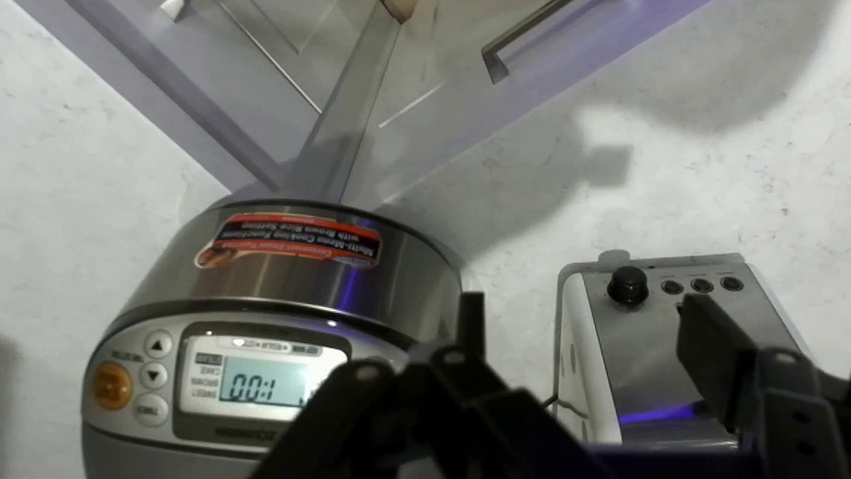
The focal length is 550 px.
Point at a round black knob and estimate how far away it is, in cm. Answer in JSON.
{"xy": [628, 293], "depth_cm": 40.2}
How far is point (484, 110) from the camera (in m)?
0.405
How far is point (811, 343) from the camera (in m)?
0.526
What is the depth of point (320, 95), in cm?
64.1
